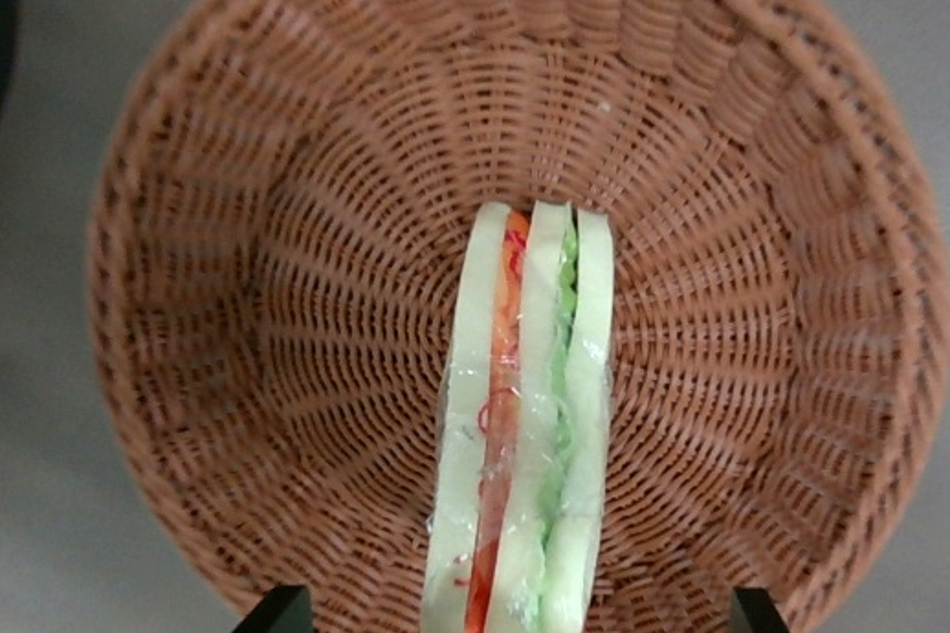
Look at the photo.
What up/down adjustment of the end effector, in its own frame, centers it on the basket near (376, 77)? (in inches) 5.6 in up.
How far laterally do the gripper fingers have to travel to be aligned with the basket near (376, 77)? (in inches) 2.4 in to the left.
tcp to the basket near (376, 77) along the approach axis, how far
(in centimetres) 12.2 cm.
